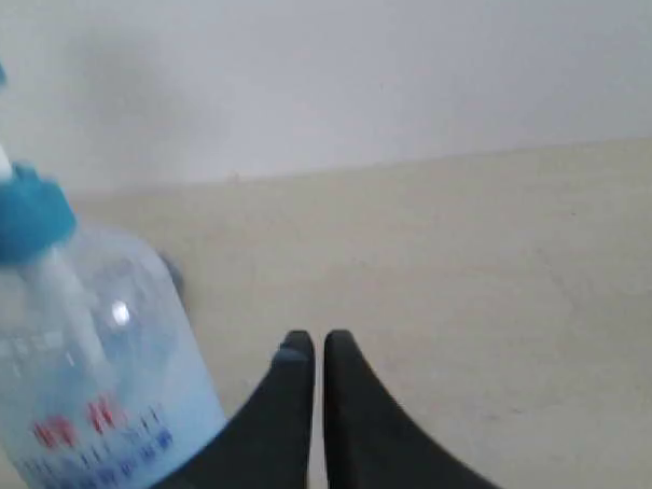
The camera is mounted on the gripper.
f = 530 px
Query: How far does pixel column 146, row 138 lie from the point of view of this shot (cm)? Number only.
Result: 69.8
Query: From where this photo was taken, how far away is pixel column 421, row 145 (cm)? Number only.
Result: 66.7
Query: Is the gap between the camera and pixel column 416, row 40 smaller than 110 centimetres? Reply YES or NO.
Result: YES
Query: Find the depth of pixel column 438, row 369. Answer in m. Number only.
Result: 0.376
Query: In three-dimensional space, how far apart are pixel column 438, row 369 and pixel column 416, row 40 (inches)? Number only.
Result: 15.3
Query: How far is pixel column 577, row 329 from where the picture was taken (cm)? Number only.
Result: 38.5
